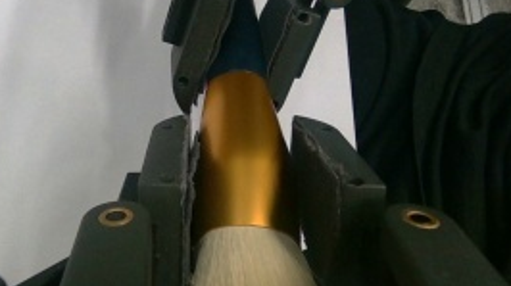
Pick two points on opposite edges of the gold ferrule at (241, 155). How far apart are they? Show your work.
Real size ~ 1.7 cm
Edge pixels: (200, 155), (287, 155)
Size in pixels = 287 - 200 = 87 px
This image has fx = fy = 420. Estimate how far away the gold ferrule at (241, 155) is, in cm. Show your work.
Distance from the camera = focal length * real size / size in pixels = 420 * 1.7 / 87 = 8.2 cm
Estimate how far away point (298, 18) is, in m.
0.120
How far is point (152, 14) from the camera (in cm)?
17.9
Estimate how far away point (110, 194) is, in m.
0.156
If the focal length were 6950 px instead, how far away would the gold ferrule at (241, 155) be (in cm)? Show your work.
Distance from the camera = focal length * real size / size in pixels = 6950 * 1.7 / 87 = 135.8 cm
